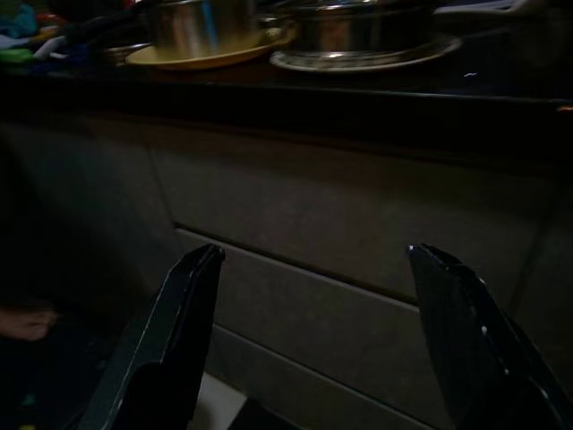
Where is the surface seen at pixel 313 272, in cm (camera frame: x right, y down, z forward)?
(2.9, 7.7, 45.5)

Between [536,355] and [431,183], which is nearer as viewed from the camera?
[536,355]

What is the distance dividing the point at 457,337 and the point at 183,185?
0.47 meters

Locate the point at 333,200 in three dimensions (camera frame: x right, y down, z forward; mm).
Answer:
(44, -12, 382)

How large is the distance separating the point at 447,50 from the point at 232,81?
21.0cm

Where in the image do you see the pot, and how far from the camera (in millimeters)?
(192, 27), 417 millimeters

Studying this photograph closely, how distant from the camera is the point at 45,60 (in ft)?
2.09

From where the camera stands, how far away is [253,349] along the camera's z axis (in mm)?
634

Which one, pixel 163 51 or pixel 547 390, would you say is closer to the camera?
pixel 547 390

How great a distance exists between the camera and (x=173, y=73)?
43.6cm

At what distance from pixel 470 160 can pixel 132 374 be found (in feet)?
0.95

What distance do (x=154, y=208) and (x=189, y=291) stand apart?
20.88 inches

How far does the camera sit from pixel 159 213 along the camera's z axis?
573mm

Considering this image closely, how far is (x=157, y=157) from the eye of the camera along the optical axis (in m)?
0.50

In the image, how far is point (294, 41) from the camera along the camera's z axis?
1.158ft

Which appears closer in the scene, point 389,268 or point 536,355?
point 536,355

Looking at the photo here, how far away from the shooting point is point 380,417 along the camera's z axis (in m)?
0.54

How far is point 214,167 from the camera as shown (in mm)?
453
